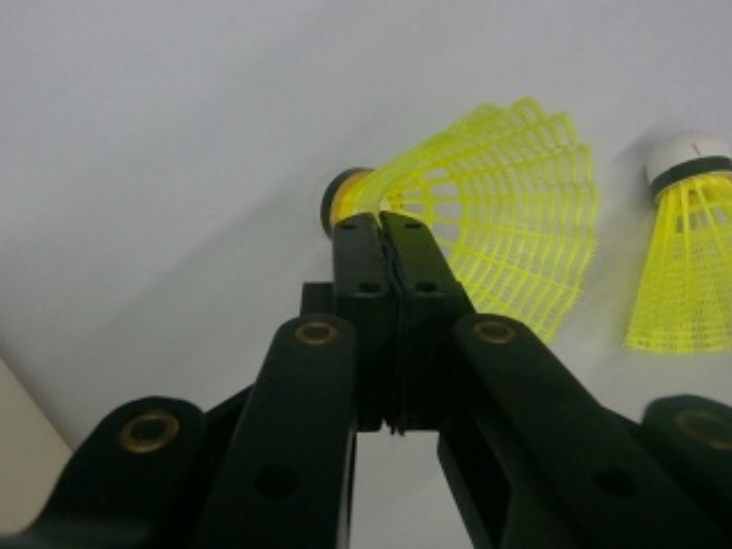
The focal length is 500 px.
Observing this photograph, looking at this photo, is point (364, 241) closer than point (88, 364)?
Yes

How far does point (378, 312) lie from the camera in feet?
0.29

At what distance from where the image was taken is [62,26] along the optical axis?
201 mm

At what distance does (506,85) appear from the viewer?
209mm

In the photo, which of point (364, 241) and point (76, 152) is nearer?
point (364, 241)

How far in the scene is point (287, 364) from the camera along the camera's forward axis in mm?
71

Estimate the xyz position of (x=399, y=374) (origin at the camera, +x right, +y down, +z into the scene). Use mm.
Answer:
(6, 18, 89)

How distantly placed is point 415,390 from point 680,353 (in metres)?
0.16

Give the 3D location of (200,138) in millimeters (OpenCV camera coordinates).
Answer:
(-68, -56, 200)

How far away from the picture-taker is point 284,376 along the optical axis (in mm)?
68

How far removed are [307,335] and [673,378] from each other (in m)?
0.18

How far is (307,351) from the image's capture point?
0.07 m

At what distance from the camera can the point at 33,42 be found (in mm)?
200

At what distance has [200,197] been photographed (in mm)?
198

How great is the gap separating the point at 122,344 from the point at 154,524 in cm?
16.3

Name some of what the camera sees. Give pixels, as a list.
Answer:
- yellow shuttlecock (502, 216)

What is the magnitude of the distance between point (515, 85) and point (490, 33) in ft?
0.08
